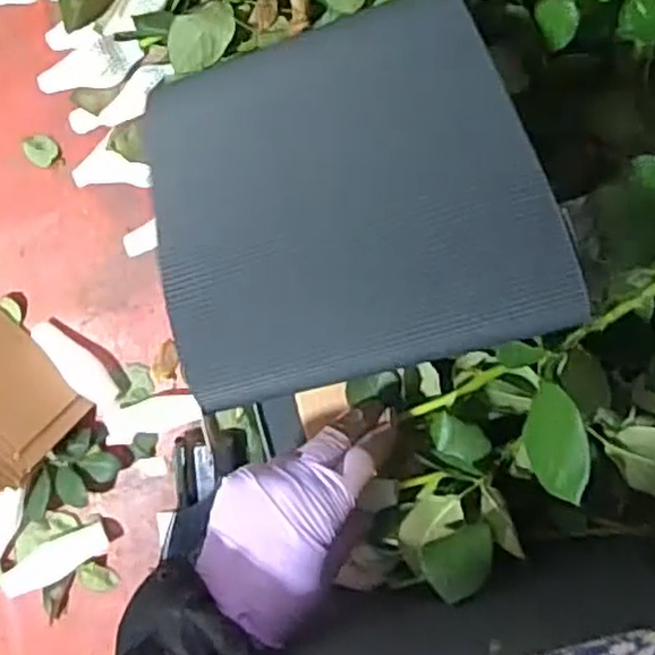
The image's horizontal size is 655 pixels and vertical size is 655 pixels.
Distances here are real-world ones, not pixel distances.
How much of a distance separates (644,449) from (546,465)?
9.4 cm

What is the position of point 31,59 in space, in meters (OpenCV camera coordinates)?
(-0.252, -0.229, 0.574)

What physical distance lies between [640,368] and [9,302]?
1.565 feet

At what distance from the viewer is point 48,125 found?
58.3 centimetres

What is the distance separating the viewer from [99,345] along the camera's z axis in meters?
0.60

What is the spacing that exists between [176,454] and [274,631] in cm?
19.7

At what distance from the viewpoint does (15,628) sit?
2.083 ft

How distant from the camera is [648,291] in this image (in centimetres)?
49.3

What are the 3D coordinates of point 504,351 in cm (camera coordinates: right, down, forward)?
(10.9, 1.0, 49.4)

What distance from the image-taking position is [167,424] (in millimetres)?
610

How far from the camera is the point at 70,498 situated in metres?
0.60

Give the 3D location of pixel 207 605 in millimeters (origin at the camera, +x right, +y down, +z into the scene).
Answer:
(-66, 140, 410)

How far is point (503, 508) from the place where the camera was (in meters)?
0.49

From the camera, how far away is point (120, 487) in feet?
2.03

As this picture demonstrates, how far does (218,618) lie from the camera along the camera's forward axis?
409mm
